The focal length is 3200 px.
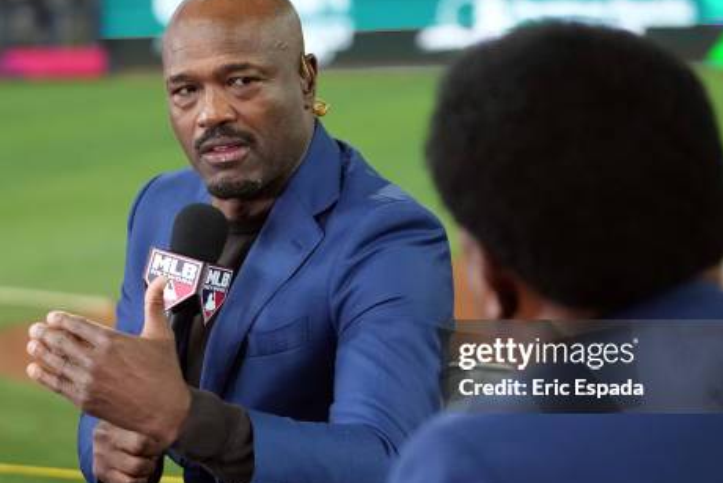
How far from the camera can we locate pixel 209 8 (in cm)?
656

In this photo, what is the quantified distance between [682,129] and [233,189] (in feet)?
11.3

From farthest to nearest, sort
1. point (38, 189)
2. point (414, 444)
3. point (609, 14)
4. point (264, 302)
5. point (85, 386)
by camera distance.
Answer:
point (609, 14) > point (38, 189) > point (264, 302) > point (85, 386) > point (414, 444)

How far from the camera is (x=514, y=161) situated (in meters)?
3.19

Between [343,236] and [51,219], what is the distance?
23.6 metres

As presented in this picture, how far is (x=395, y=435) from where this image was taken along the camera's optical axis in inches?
223

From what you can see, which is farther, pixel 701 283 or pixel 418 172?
pixel 418 172

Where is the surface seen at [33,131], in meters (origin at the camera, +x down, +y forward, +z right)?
(-1.38, 40.31, -4.12)

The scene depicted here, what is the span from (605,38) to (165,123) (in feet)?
126

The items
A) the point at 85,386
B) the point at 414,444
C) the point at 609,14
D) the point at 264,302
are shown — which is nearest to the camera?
the point at 414,444

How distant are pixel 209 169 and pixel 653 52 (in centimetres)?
337

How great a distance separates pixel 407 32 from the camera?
50646 mm

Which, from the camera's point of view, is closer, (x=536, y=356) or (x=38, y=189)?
(x=536, y=356)

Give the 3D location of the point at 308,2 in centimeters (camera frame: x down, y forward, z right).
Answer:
(-374, 5018, -82)

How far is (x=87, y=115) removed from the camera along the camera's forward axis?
43.1 m

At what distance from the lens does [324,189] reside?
6.53 m

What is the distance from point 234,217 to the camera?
6.76m

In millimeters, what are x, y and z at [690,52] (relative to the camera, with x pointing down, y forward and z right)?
(-3062, 52031, 5346)

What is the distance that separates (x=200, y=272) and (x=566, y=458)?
103 inches

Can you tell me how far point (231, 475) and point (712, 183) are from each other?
2.31 metres

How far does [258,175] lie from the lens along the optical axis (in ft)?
21.6

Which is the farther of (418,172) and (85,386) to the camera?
(418,172)

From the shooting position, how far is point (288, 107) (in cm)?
668
